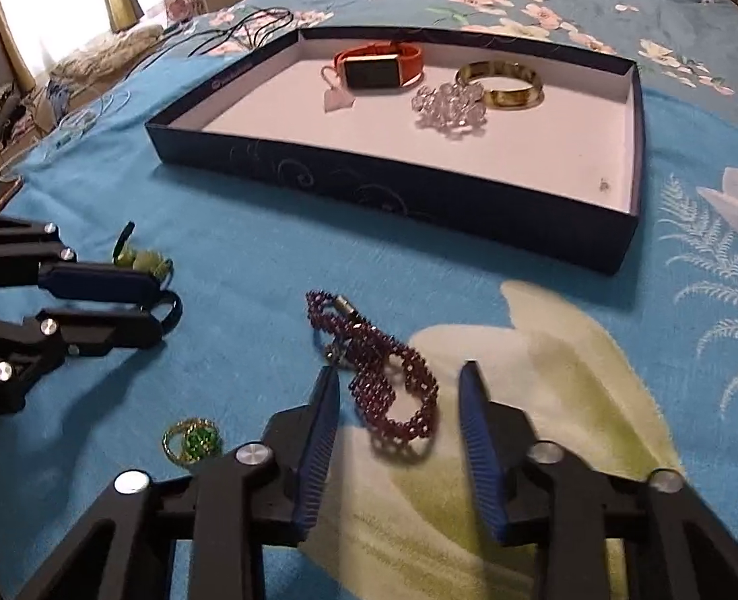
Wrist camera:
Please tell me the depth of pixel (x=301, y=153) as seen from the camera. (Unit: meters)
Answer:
0.183 m
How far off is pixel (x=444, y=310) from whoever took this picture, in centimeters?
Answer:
15.1 cm
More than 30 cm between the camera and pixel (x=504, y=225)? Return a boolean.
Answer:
false
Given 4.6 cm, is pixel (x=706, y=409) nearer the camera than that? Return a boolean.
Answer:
false
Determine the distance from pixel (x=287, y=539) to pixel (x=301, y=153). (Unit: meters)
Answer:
0.162 m
